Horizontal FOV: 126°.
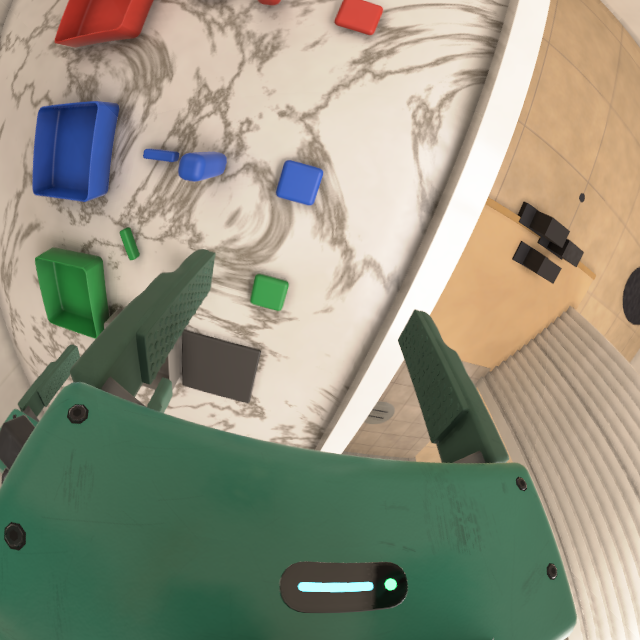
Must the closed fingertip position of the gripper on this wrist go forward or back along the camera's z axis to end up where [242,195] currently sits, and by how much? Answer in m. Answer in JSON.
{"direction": "forward", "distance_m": 0.195}

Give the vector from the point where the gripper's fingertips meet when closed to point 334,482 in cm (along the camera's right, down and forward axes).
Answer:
(0.6, 3.8, -10.3)

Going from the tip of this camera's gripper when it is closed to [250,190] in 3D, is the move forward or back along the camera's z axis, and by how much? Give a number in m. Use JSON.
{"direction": "forward", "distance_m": 0.192}

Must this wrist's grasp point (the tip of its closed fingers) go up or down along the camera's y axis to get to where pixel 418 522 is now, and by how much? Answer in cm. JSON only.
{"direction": "down", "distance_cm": 4.5}

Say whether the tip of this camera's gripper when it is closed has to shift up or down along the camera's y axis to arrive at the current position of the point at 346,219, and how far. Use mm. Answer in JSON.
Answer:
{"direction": "up", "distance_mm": 120}

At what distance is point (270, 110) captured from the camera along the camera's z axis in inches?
11.11

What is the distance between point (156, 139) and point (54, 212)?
24.8cm

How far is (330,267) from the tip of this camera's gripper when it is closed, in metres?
0.259

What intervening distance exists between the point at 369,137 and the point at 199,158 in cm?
20.0

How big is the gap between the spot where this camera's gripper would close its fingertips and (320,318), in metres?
0.296

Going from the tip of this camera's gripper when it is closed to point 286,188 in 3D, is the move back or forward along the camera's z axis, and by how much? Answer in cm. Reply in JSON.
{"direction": "forward", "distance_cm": 18.0}

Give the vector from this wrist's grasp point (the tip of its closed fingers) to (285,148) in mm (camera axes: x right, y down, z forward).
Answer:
(-39, -198, 164)

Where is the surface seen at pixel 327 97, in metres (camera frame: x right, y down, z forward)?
(0.009, -0.264, 0.274)

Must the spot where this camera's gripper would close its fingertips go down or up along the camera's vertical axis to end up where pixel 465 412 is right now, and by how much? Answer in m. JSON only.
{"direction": "down", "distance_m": 0.044}

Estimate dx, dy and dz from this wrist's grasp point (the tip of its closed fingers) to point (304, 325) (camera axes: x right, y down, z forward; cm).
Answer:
(-2.1, 1.9, 30.2)

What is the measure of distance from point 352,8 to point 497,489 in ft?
1.401

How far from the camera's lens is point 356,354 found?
0.480 m

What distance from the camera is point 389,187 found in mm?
335

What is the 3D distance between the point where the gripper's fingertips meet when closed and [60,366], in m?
0.255

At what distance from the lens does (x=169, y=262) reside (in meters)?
0.388
